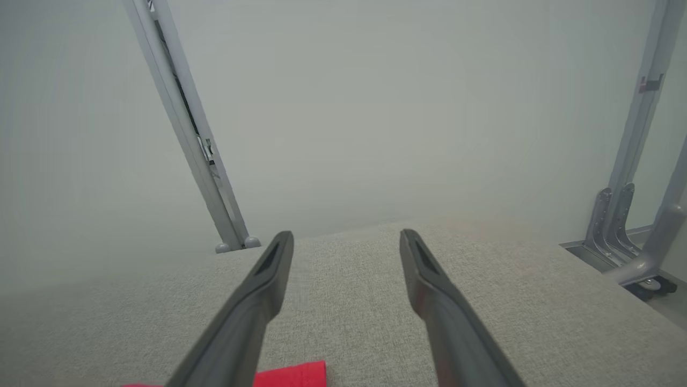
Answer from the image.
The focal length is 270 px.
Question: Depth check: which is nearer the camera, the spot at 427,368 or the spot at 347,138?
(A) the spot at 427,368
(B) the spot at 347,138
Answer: A

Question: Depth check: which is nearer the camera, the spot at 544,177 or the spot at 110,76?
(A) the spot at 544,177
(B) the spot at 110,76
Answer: B

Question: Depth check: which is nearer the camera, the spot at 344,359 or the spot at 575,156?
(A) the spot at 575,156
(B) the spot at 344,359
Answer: B

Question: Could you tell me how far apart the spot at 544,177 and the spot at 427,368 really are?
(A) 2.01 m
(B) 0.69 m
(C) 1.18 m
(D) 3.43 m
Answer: B

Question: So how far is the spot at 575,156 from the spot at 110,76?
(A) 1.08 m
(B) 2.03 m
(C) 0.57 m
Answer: A

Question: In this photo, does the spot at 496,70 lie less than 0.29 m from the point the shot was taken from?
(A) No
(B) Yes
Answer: A

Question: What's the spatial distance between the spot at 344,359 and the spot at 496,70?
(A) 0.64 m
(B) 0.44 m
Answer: A

